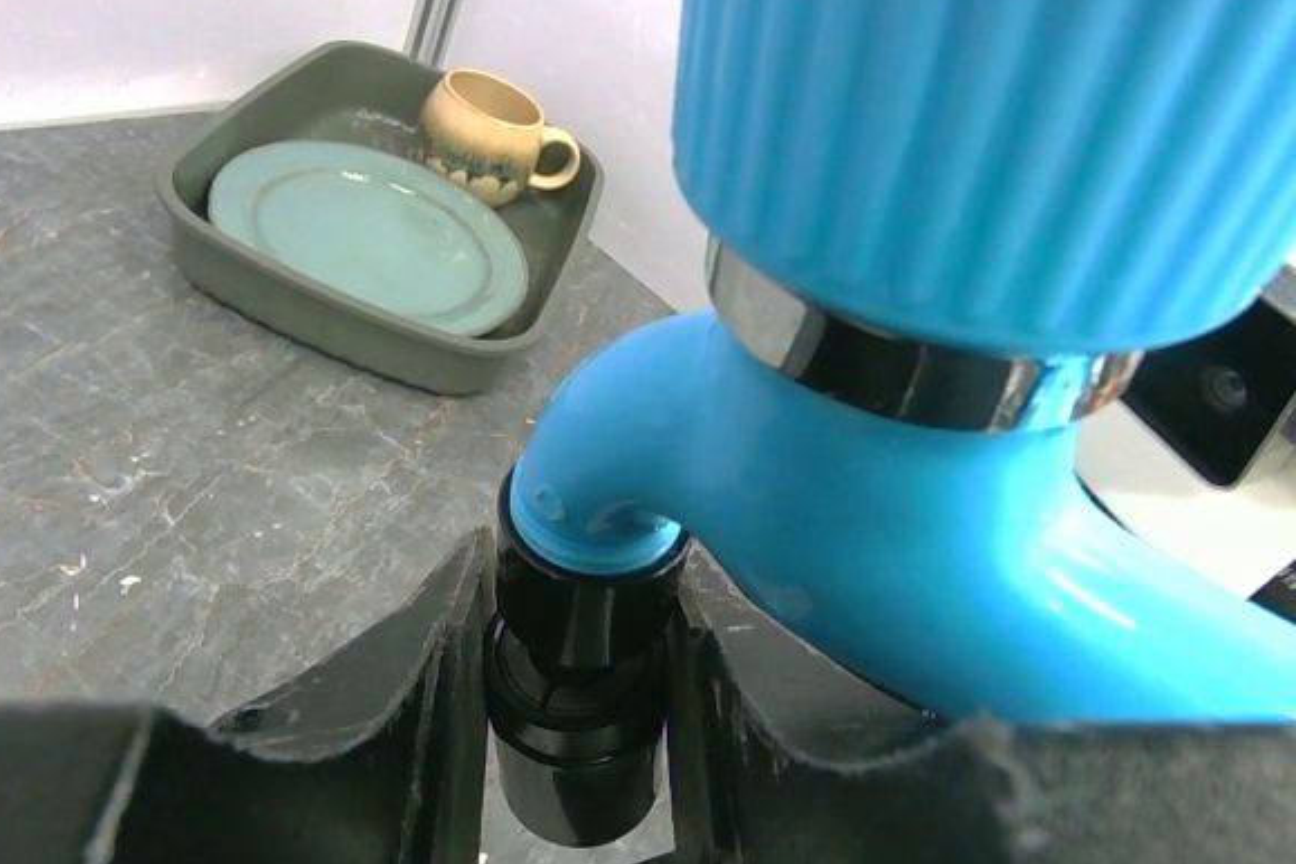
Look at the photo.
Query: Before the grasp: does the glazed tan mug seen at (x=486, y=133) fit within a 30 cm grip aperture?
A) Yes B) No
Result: A
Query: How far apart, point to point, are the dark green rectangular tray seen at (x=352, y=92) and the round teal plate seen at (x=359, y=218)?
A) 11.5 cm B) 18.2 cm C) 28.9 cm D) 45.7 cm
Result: B
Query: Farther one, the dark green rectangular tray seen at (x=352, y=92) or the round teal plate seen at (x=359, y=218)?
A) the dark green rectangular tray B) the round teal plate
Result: A
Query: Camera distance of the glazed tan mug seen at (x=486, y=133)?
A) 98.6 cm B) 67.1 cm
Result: B
